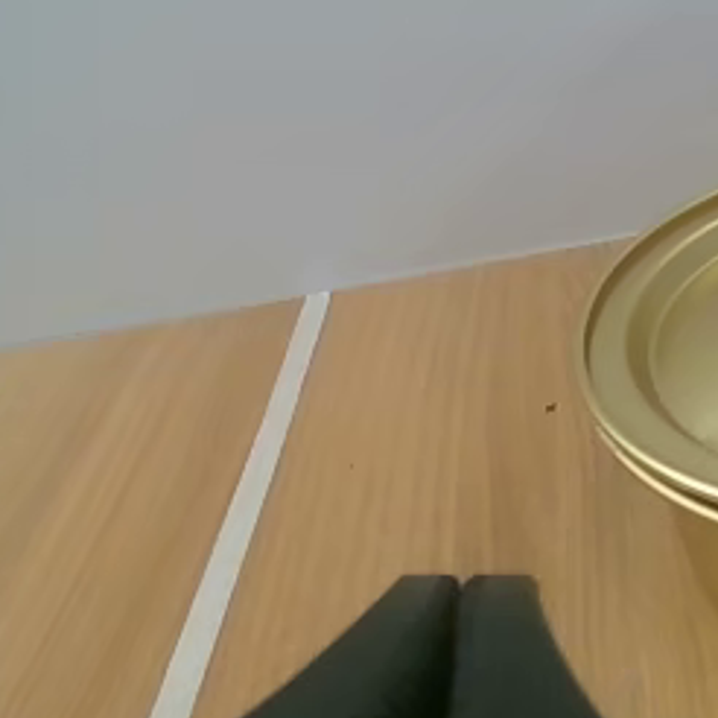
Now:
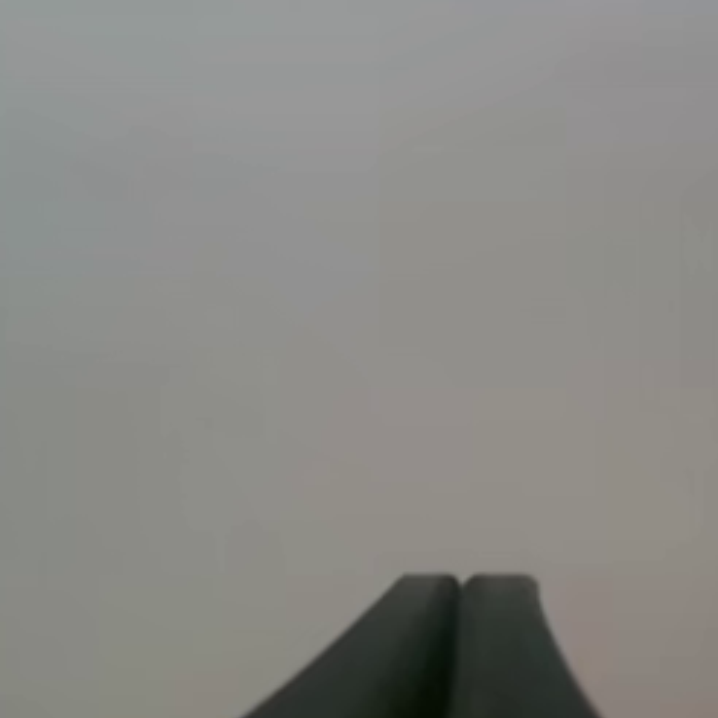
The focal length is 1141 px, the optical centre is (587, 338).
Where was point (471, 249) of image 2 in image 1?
out of view
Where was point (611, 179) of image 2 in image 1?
out of view
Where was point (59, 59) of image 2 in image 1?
out of view
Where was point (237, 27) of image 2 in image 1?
out of view
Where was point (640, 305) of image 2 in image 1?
out of view
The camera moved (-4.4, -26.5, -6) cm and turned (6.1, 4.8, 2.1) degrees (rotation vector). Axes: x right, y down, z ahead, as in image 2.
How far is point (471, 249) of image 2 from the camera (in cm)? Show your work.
Same point in image 1: out of view, so can't triangulate
Estimated depth ≈ 37.6 cm
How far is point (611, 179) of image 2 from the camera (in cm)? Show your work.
Same point in image 1: out of view, so can't triangulate
Estimated depth ≈ 36.9 cm
